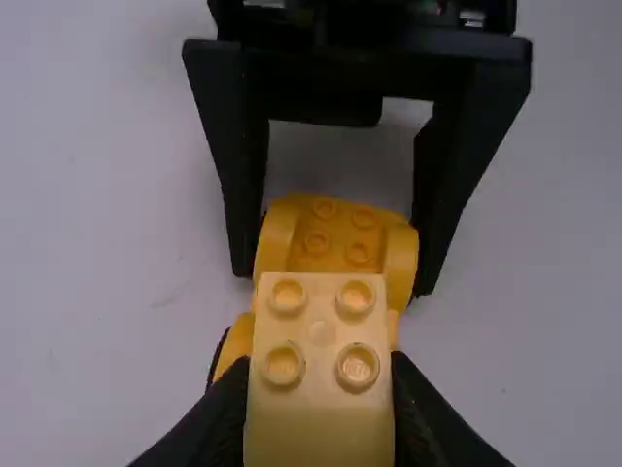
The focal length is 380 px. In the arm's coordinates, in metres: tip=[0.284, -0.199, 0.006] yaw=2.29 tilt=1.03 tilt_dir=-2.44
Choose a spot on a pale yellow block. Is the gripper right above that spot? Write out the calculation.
Pale yellow block: pixel (321, 336)
Where the gripper would land: (321, 375)
Gap right in the picture ~ 0.000 m
Gap up in the picture ~ 0.006 m
Picture right, in the arm's axes = (cos(yaw), sin(yaw)) = (cos(2.29), sin(2.29)) = (-0.659, 0.752)
Picture up, in the arm's axes = (-sin(yaw), cos(yaw)) = (-0.752, -0.659)
Move = gap right * picture right + gap up * picture up = 0.000 * (-0.659, 0.752) + 0.006 * (-0.752, -0.659) = (-0.005, -0.004) m
Target = tip + move = (0.284, -0.199) + (-0.005, -0.004) = (0.279, -0.203) m
Length of the move = sqrt((-0.005)**2 + (-0.004)**2) = 0.006 m
Lined up (within 0.02 m)? 0.006 < 0.02, so yes
